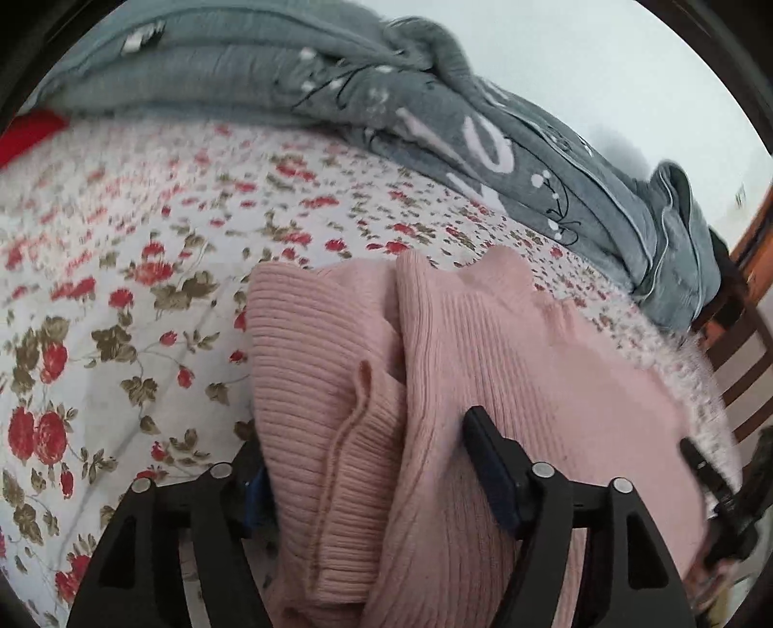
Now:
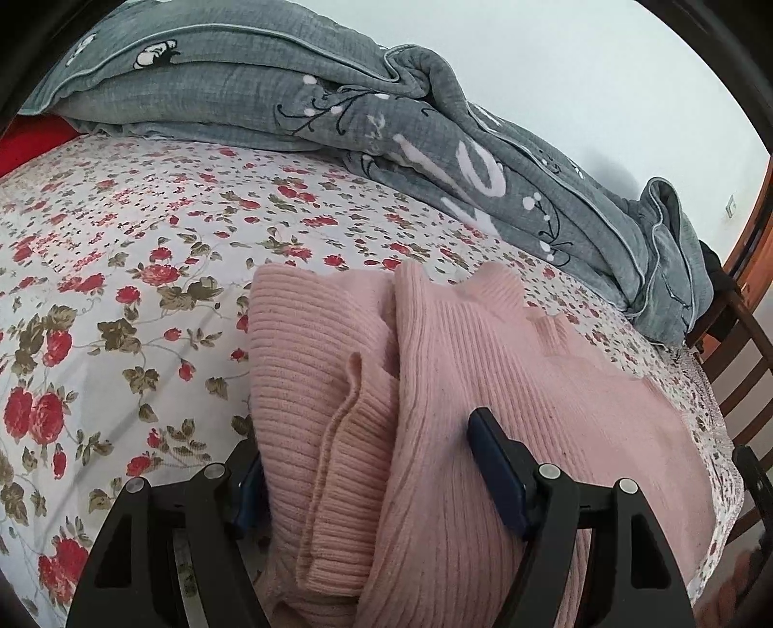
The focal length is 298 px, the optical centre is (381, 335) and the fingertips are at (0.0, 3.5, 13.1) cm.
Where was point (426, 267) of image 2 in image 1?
[431, 251]
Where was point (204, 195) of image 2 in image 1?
[197, 181]
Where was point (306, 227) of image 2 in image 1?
[305, 209]
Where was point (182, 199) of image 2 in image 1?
[175, 186]
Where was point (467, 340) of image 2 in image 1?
[472, 333]
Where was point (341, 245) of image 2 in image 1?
[343, 228]
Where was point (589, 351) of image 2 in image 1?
[594, 338]
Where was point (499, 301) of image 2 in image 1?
[506, 288]
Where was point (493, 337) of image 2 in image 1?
[498, 329]
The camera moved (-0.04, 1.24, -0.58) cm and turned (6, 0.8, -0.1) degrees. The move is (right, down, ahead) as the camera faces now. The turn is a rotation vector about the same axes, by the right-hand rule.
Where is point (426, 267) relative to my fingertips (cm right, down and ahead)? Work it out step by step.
In image 1: (431, 251)
Lens distortion: too large to triangulate
Estimated depth ≈ 24.9 cm
Right of the camera ≈ 3.9 cm
Down from the camera ≈ -5.8 cm
Offset = (right, down, depth) - fingertips = (3.9, -5.8, 24.9) - (0.0, 3.5, 13.1) = (3.9, -9.3, 11.8) cm
Would closing now pinch that exact spot? no
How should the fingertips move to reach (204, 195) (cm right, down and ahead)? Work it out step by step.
In image 1: (197, 181)
Lens distortion: too large to triangulate
Estimated depth ≈ 19.6 cm
Right of the camera ≈ -14.8 cm
Down from the camera ≈ -11.7 cm
Offset = (right, down, depth) - fingertips = (-14.8, -11.7, 19.6) - (0.0, 3.5, 13.1) = (-14.8, -15.2, 6.5) cm
Would closing now pinch that exact spot? no
